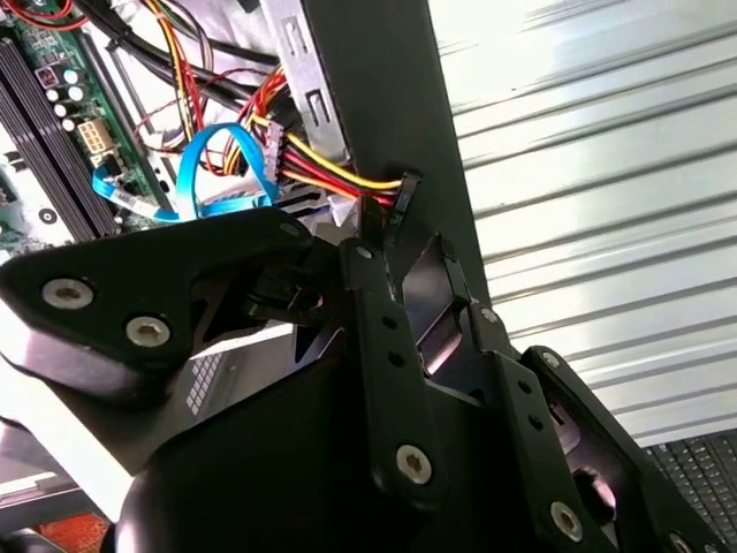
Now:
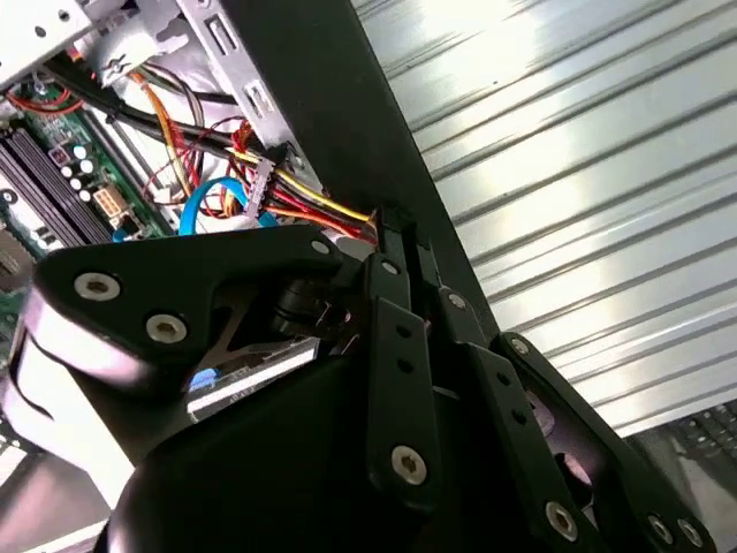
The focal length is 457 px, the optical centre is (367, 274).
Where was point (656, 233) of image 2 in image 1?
[642, 266]
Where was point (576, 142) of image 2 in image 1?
[583, 162]
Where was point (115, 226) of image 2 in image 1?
[96, 164]
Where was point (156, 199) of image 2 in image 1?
[145, 143]
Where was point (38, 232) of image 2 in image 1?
[8, 156]
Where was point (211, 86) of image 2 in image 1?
[224, 35]
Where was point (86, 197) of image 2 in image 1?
[70, 127]
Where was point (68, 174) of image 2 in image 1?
[53, 98]
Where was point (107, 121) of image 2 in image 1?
[108, 48]
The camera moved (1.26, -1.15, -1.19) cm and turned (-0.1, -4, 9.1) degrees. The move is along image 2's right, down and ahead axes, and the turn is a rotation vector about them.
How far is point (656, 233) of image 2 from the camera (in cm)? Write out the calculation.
Match in image 1: (642, 266)
Lens distortion: small
With the camera's turn undone = (642, 266) rotated by (0.1, 4, -9.1) degrees = (682, 217)
Shift in x = 682 - 656 = 26 px
Pixels from centre = 682 - 367 = 315 px
Depth = (focal length × move right - pixels from centre × move ahead) / shift = (457 × 1.26 - 315 × (-1.19)) / 26 = (575.82 - (-374.85)) / 26 = 950.67 / 26 = 36.6 cm
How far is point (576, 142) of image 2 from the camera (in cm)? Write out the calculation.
Match in image 1: (583, 162)
Lens distortion: small
With the camera's turn undone = (583, 162) rotated by (0.1, 4, -9.1) degrees = (602, 121)
Shift in x = 602 - 576 = 26 px
Pixels from centre = 602 - 367 = 235 px
Depth = (focal length × move right - pixels from centre × move ahead) / shift = (457 × 1.26 - 235 × (-1.19)) / 26 = (575.82 - (-279.65)) / 26 = 855.47 / 26 = 32.9 cm
